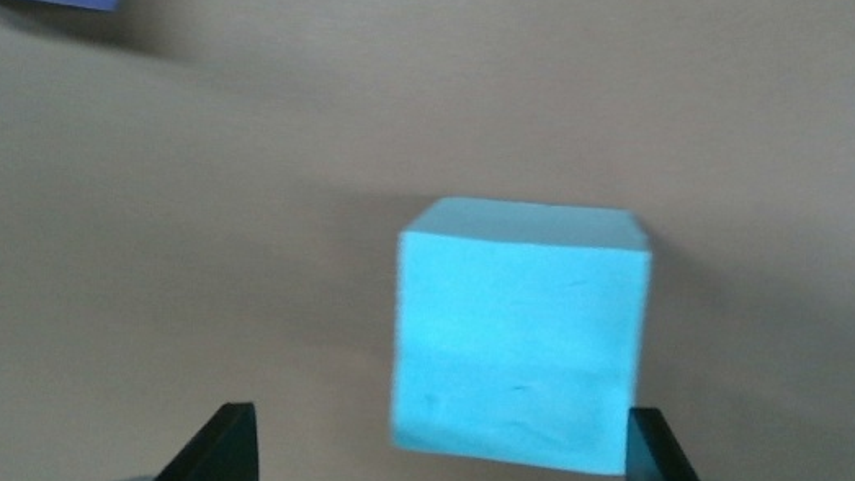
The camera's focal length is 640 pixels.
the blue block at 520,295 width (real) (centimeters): 6.1
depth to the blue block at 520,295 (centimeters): 15.8
